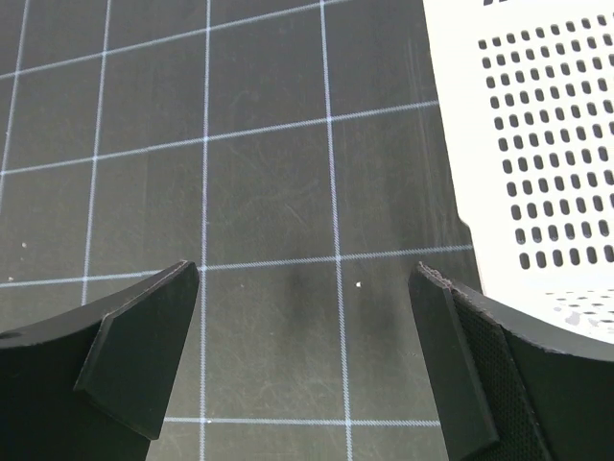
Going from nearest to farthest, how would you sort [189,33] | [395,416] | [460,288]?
[460,288] < [395,416] < [189,33]

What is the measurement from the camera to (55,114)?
1.174 ft

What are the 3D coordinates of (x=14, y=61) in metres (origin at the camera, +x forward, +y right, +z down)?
(0.386, -0.304, -0.174)

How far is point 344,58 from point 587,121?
176 millimetres

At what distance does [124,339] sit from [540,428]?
0.300 feet

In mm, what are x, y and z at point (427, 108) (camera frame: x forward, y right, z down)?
(275, 87, -90)

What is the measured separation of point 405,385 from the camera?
0.786 feet

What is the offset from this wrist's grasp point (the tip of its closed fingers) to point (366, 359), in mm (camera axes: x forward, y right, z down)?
(99, 42, 68)

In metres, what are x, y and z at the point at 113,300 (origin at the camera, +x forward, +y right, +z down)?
(0.099, -0.052, 0.019)

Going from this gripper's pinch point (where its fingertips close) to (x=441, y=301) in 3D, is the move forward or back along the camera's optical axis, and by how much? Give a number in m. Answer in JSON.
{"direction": "back", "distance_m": 0.031}

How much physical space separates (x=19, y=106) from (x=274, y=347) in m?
0.35

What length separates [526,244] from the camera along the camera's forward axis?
235 millimetres

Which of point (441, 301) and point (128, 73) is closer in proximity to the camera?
point (441, 301)

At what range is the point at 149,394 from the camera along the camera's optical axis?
0.11m

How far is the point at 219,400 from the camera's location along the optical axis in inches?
10.43

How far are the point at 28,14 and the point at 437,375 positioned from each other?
516 millimetres

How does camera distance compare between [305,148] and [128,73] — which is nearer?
[305,148]

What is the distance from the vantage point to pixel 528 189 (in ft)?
0.80

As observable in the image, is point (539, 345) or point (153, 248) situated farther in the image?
point (153, 248)

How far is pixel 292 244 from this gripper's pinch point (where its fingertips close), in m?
0.13

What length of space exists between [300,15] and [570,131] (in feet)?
0.74

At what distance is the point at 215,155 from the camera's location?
0.31 metres

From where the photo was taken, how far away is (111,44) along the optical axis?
14.17 inches

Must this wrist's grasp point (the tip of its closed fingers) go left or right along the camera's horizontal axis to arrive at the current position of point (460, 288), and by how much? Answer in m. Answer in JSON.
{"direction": "right", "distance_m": 0.051}

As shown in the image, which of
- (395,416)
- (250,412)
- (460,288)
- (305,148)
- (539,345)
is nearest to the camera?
(539,345)

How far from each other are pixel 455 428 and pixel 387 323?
14.5 centimetres

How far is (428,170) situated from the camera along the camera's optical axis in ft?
0.87
